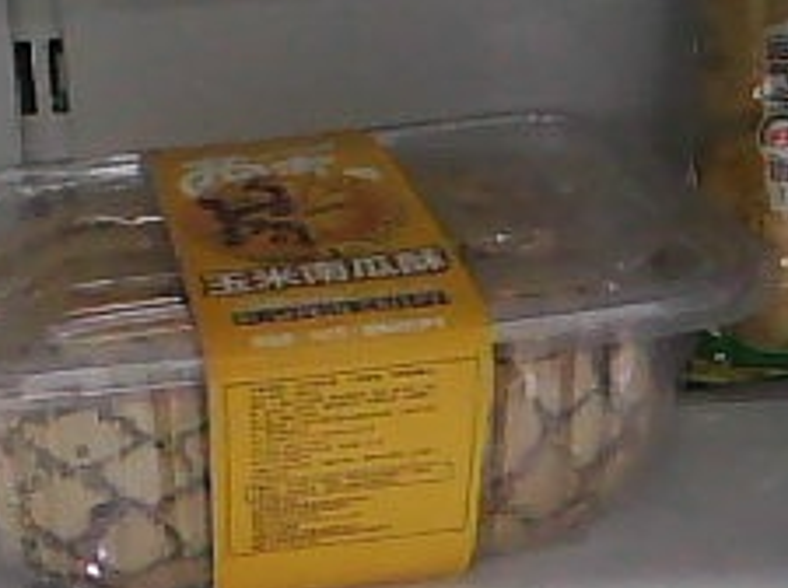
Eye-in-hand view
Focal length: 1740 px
Jaw opening for the yellow label, in centimeters? Format: JSON
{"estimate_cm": 7.8}
Find the depth of the yellow label. Use centimeters. Format: JSON
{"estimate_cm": 47.1}
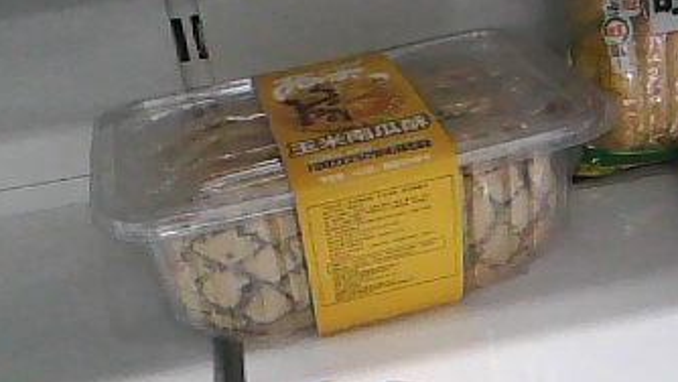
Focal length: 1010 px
Find the depth of the yellow label. Use centimeters. Format: JSON
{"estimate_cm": 46.5}
